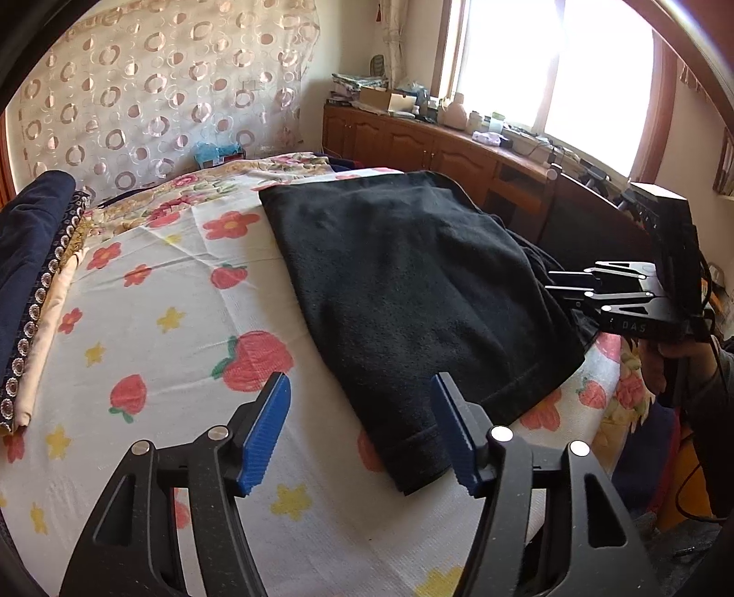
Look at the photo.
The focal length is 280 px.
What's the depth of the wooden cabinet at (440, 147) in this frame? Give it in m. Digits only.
1.225
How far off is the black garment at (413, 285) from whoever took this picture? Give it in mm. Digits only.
201
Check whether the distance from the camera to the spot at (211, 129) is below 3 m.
Yes.
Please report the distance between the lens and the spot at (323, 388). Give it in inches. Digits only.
6.5
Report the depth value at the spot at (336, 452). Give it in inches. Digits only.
5.4
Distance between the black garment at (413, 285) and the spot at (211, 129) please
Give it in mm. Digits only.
1945
